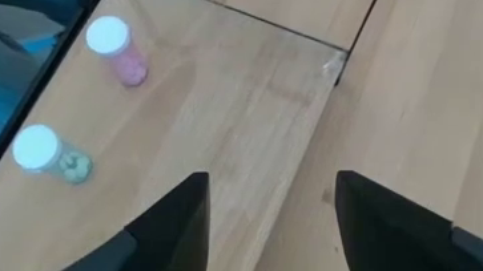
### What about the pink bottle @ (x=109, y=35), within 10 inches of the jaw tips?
Yes.

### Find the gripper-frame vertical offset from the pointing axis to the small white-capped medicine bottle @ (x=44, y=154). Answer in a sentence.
In the gripper's frame, the vertical correction needed to align with the small white-capped medicine bottle @ (x=44, y=154) is 2.0 inches down.

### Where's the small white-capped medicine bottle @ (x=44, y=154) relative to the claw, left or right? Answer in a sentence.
In the photo, the small white-capped medicine bottle @ (x=44, y=154) is found to the left of the gripper.

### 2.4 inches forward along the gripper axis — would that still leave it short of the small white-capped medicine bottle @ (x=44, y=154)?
Yes.

